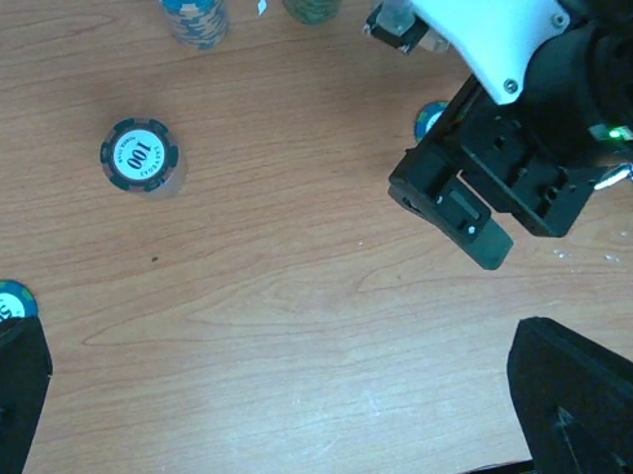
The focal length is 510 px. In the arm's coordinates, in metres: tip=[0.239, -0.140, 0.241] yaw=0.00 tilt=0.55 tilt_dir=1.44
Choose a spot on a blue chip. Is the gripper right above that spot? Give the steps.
Blue chip: at (3, 300)
Where the gripper would land: (252, 262)
Offset right in the picture ≈ -0.153 m
Offset up in the picture ≈ -0.021 m
Picture right, in the arm's axes = (cos(yaw), sin(yaw)) = (cos(0.00), sin(0.00)) = (1.000, 0.000)
Picture up, in the arm's axes = (-sin(yaw), cos(yaw)) = (0.000, 1.000)
Move = offset right · picture right + offset up · picture up = -0.153 · (1.000, 0.000) + (-0.021) · (0.000, 1.000) = (-0.153, -0.021) m
New position = tip + move = (0.239, -0.140) + (-0.153, -0.021) = (0.086, -0.161) m
Distance to move = √((-0.153)² + (-0.021)²) = 0.154 m
Lined up (within 0.02 m)? 0.154 ≥ 0.02, so no
